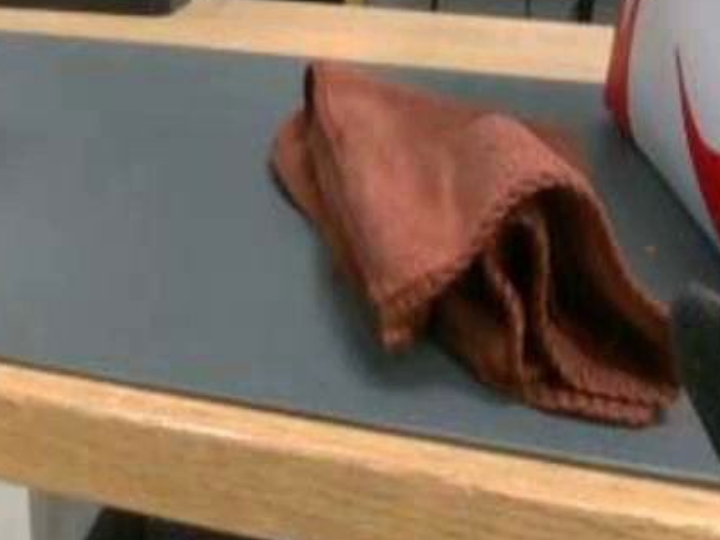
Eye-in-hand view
Tell me the distance between the towel at x=474, y=243 and the point at x=260, y=141. Give it in cm. Answer: 23.0
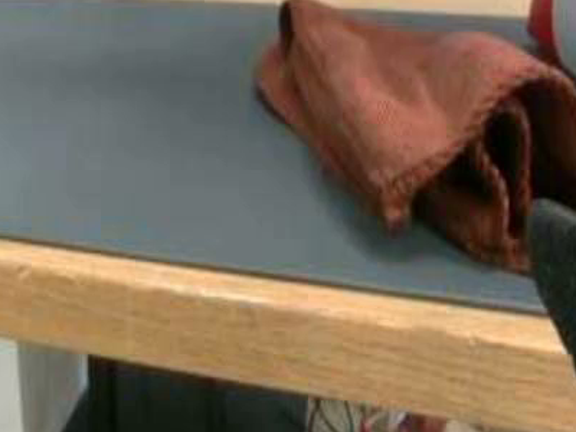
Tell me the distance between the desk at x=127, y=313 and the rust-red towel at x=445, y=124. Give it in cm. Answer: 12.8
